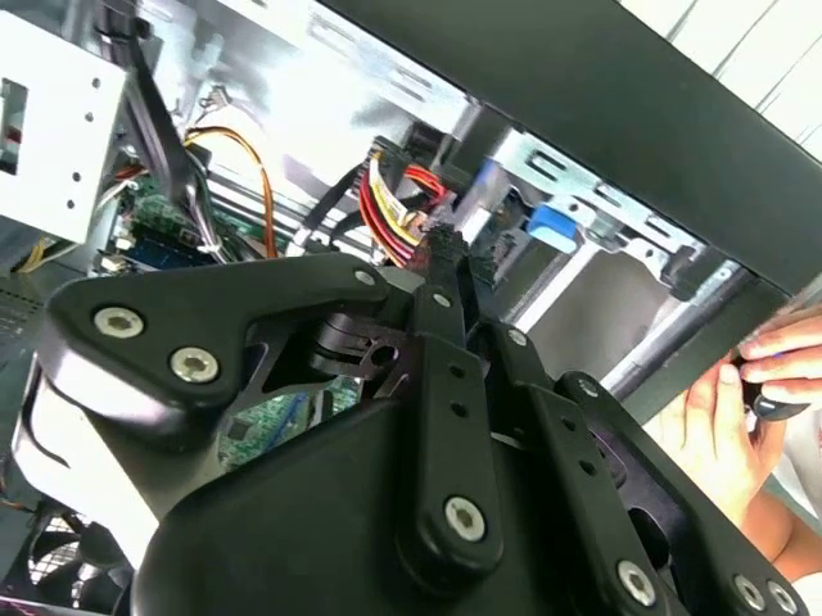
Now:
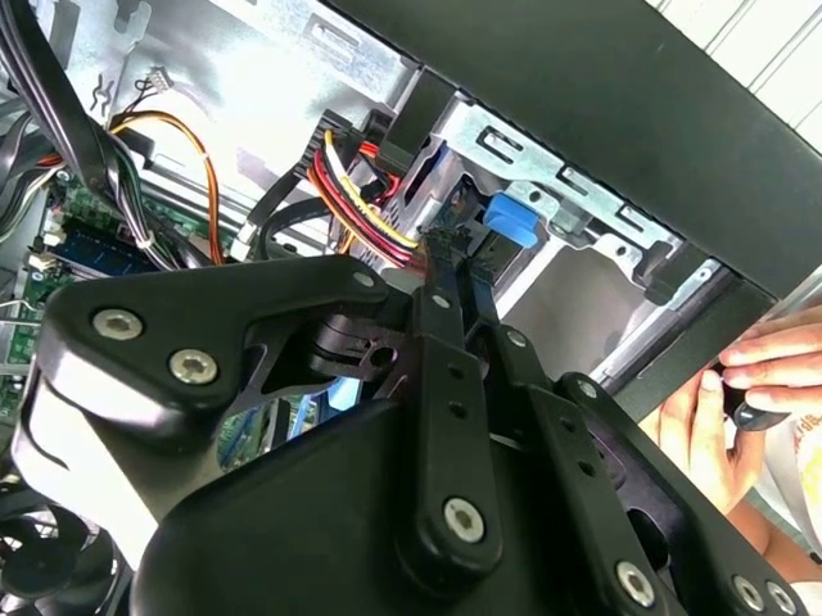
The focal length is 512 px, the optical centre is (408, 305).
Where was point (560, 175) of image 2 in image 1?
[596, 189]
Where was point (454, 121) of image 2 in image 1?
[506, 146]
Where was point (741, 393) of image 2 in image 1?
[757, 386]
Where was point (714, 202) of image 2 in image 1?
[733, 211]
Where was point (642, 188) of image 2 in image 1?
[669, 199]
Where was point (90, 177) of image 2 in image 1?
[176, 192]
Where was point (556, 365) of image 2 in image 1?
[585, 355]
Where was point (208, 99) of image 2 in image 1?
[261, 113]
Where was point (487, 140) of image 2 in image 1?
[535, 161]
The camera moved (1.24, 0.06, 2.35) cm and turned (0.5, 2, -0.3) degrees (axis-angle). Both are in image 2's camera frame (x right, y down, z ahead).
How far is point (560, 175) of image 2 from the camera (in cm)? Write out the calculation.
Match in image 1: (596, 189)
Lens distortion: small
Without the rotation = (596, 189) rotated by (-0.5, -2, 0.3) degrees = (576, 196)
Shift in y = 196 − 175 = 21 px
Pixels from centre = 196 − 305 = -109 px
Depth = (focal length × move down − pixels from centre × move ahead) / shift = (512 × 0.06 − (-109) × 2.35) / 21 = (30.72 − (-256.15)) / 21 = 286.87 / 21 = 13.7 cm
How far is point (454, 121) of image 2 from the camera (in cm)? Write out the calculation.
Match in image 1: (506, 146)
Lens distortion: small
Without the rotation = (506, 146) rotated by (-0.5, -2, 0.3) degrees = (488, 152)
Shift in x = 488 − 454 = 34 px
Pixels from centre = 488 − 408 = 80 px
Depth = (focal length × move right − pixels from centre × move ahead) / shift = (512 × 1.24 − 80 × 2.35) / 34 = (634.88 − 188) / 34 = 446.88 / 34 = 13.1 cm
